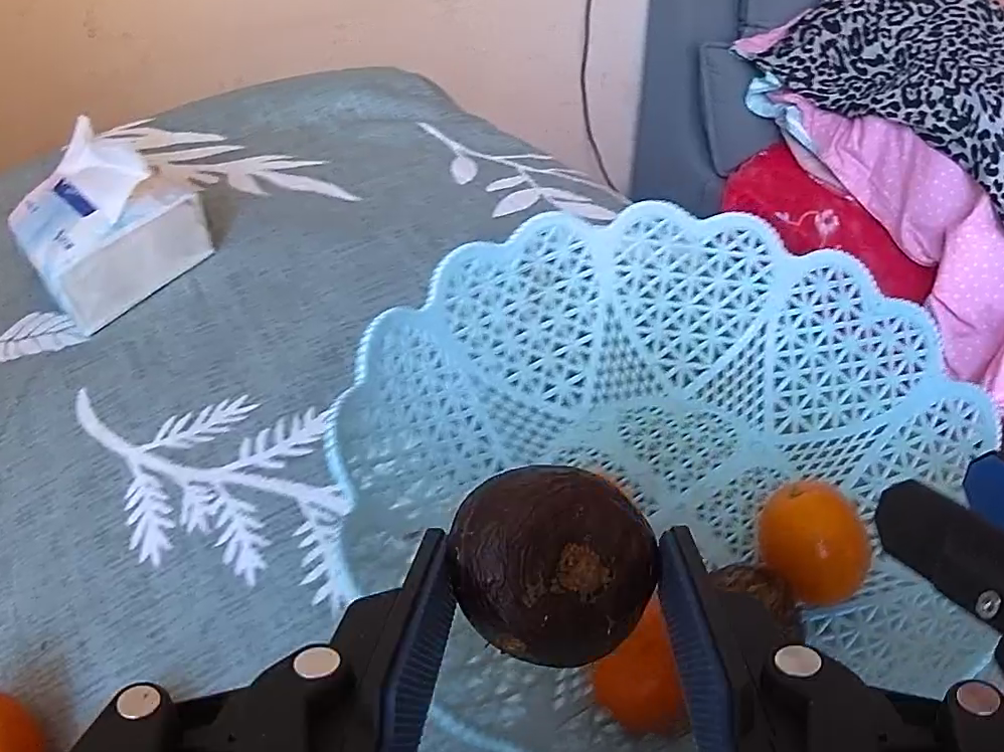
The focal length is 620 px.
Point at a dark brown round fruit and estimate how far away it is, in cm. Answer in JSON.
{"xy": [553, 566], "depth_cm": 10.6}
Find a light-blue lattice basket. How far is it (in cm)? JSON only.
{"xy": [664, 346], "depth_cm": 25.1}
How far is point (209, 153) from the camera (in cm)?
38.1
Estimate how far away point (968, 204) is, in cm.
91.4
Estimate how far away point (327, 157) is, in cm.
39.0
